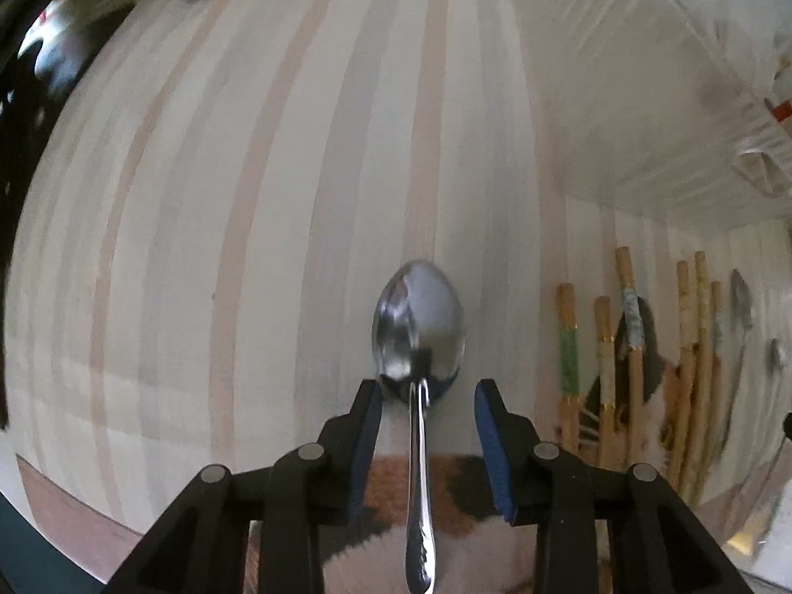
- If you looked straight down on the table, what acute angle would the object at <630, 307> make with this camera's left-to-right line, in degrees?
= 87
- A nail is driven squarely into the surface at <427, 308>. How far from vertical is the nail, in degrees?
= 11
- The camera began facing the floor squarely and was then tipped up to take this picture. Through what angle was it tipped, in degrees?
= 8
